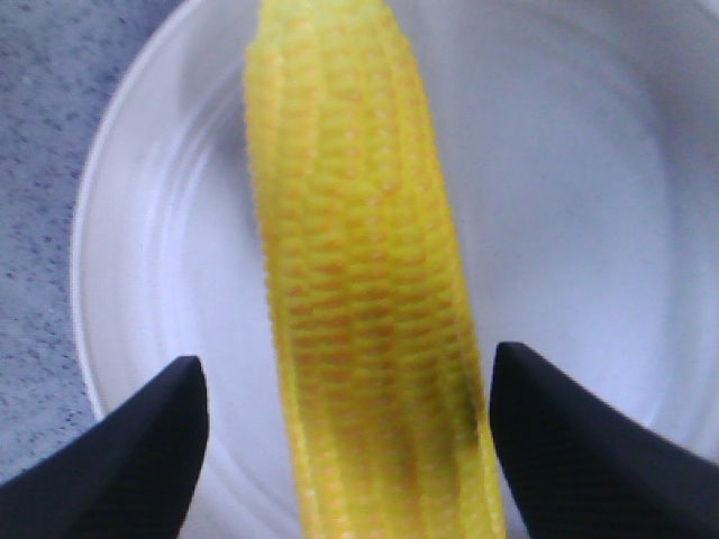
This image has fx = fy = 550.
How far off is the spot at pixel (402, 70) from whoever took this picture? 118 mm
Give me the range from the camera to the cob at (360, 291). 111 mm
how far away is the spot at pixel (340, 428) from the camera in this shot 117 mm
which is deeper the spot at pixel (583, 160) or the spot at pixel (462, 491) The spot at pixel (583, 160)
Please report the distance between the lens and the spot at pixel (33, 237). 197 mm
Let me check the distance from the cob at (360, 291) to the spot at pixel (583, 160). 80 mm
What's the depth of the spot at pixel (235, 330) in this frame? 178 mm
